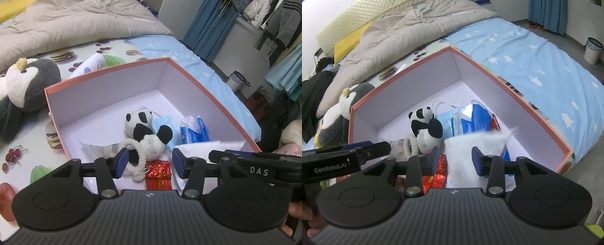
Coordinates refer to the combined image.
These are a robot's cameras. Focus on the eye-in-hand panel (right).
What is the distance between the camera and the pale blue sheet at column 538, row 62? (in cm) 38.2 centimeters.
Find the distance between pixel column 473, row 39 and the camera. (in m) 0.536 meters.
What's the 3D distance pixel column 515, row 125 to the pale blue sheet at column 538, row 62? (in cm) 29.4 centimeters.
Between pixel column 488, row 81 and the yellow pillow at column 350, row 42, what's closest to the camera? Pixel column 488, row 81.
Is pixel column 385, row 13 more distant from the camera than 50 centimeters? Yes.
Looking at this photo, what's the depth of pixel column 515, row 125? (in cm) 24.0 centimeters.
